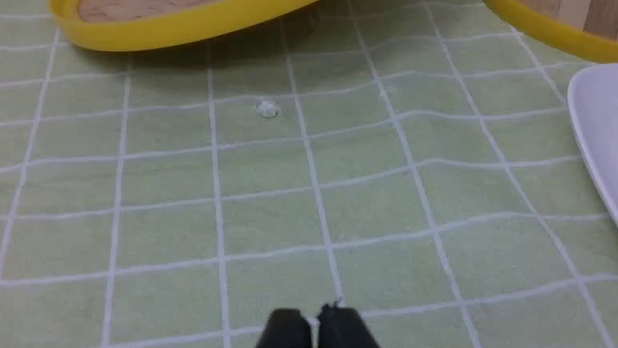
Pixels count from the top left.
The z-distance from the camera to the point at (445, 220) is 32.0 cm.
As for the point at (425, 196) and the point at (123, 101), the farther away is the point at (123, 101).
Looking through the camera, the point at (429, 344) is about 27.1 cm away.
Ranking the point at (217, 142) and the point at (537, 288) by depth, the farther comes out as the point at (217, 142).
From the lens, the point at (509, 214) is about 32.2 cm away.
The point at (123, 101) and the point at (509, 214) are 20.7 cm apart.
